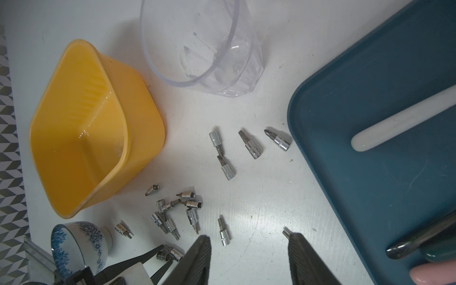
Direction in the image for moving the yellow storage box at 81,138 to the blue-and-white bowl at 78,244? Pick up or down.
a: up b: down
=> b: down
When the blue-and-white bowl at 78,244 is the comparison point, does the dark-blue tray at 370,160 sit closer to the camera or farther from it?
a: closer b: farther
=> a: closer
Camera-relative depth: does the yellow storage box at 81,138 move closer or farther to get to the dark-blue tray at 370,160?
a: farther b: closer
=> b: closer
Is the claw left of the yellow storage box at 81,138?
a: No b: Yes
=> a: No
